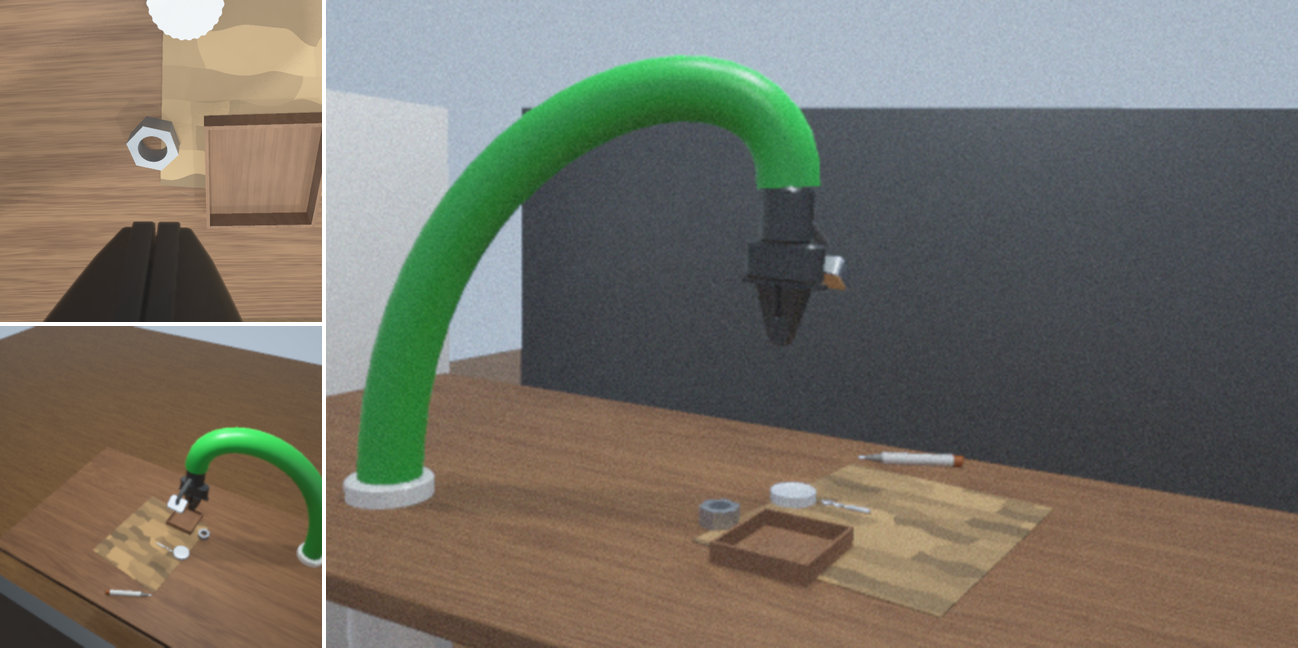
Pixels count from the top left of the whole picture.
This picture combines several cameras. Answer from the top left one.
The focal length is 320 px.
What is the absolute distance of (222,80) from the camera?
0.26 m

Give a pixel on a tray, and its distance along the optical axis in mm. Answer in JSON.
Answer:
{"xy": [266, 168], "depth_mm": 292}

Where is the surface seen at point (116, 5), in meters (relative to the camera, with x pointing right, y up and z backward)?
(-0.032, 0.113, -0.239)

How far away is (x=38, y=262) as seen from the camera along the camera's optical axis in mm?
400

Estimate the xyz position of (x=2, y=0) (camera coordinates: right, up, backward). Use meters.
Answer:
(-0.114, 0.116, -0.247)

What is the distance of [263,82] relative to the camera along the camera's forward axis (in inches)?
9.97

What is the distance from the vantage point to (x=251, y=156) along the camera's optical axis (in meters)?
0.29

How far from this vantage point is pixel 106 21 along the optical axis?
0.806ft

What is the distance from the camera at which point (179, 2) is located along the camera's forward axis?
0.22m

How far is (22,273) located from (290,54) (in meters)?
0.39

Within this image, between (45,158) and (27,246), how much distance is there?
128 millimetres

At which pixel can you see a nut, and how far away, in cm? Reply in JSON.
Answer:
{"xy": [149, 154], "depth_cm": 28.9}

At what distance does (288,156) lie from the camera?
28.2 centimetres

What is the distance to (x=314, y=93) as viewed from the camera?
0.25 meters

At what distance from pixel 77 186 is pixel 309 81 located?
234 mm
